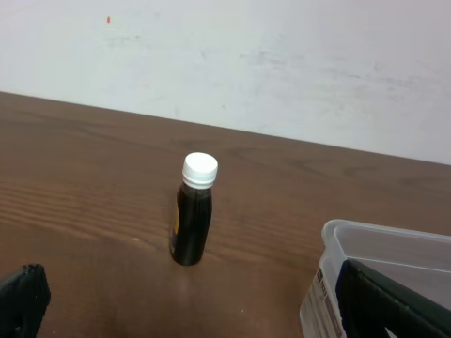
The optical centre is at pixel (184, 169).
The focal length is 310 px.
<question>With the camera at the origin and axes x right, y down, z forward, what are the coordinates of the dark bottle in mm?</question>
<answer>[8, 25, 270]</answer>
